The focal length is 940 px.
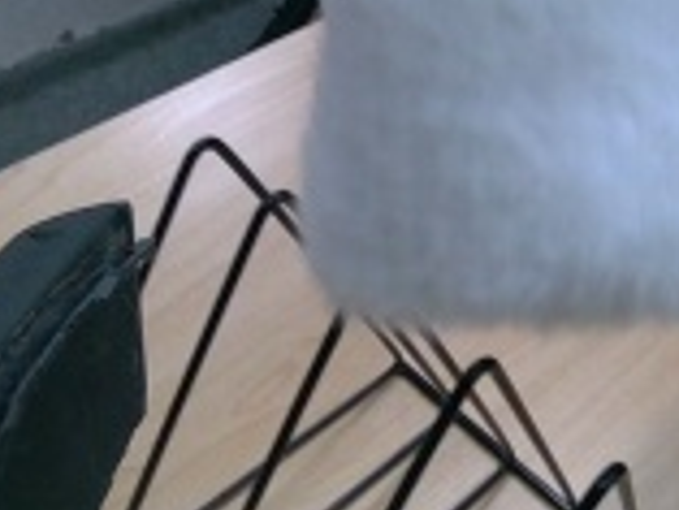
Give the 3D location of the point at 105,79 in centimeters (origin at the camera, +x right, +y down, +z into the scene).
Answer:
(-38.5, -29.1, 155.5)

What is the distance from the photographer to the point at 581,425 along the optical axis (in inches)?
15.38

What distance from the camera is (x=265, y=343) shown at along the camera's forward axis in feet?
1.353

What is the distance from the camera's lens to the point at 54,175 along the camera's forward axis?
48.0 centimetres

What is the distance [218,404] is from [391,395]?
0.234 feet

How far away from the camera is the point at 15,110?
148.8 centimetres

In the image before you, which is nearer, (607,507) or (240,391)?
(607,507)

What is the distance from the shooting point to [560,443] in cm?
38.5

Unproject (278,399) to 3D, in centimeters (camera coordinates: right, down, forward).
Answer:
(-2.5, 5.9, 39.3)

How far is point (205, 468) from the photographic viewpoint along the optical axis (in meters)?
0.370

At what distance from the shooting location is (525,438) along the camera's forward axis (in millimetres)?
384

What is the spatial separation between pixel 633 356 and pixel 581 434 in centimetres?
5.2

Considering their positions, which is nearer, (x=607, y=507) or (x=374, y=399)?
(x=607, y=507)

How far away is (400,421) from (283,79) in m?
0.239

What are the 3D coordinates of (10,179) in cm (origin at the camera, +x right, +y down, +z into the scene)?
(-16.5, -3.9, 47.6)

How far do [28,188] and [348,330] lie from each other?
0.592 feet

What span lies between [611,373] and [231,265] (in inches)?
6.92

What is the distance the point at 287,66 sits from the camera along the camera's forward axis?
0.554m

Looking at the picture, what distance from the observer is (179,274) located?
43.8cm

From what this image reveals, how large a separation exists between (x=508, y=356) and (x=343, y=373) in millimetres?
73
